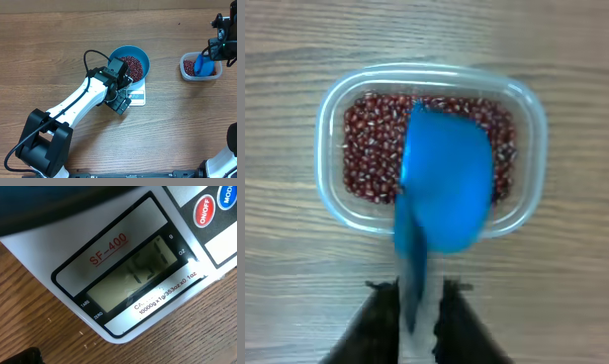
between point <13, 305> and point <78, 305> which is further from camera point <13, 305>
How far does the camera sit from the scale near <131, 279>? 11.7cm
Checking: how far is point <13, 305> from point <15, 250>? 4.9cm
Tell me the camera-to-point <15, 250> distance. 11.4cm
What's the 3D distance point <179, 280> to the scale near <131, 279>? 2.7cm
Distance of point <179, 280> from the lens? 11.6cm
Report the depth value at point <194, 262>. 11.3cm
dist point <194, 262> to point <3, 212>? 9.8cm
